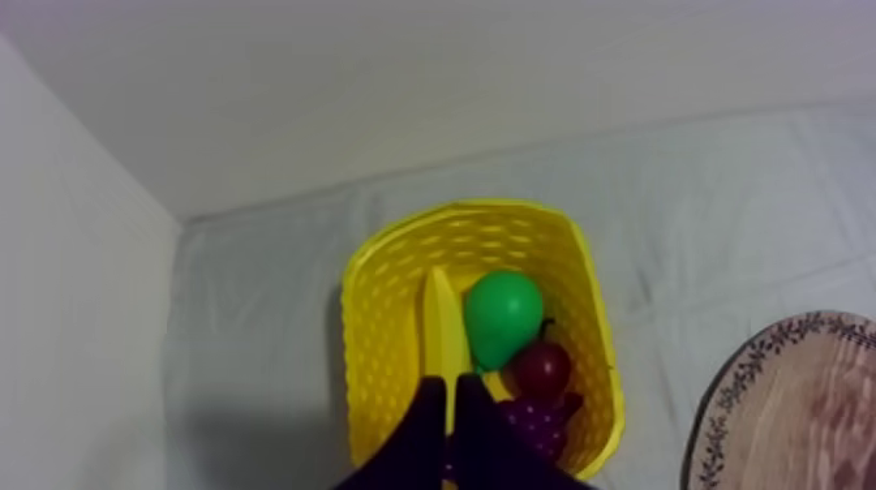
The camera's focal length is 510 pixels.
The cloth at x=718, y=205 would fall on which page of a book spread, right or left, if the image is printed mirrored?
Left

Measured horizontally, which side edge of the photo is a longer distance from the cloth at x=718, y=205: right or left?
Left

